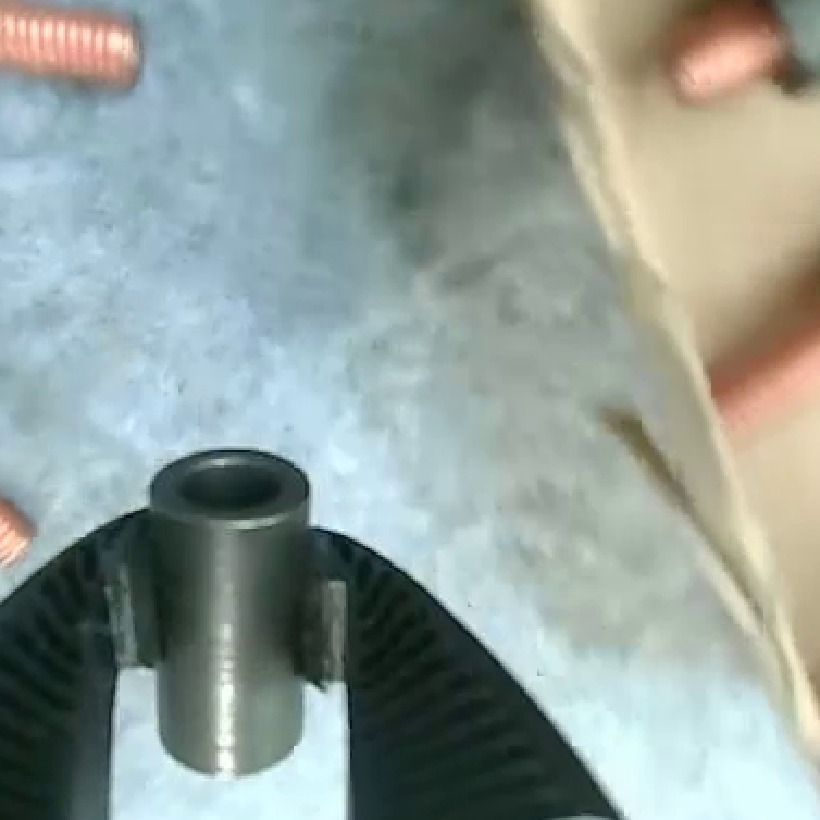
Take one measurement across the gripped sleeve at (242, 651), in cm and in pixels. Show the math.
Actual size ≈ 3.8 cm
Opposite edges: (172, 465), (282, 758)
Size in pixels = √((282 − 172)² + (758 − 465)²) = 313 px
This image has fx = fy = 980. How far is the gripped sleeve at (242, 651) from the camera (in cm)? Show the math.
Depth = focal length × actual size ÷ size in pixels = 980 × 3.8 ÷ 313 = 11.9 cm
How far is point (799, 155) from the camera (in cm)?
12.3
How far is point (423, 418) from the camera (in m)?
0.147
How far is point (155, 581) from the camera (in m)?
0.116
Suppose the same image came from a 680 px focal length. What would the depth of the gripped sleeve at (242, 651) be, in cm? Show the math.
Depth = focal length × actual size ÷ size in pixels = 680 × 3.8 ÷ 313 = 8.3 cm
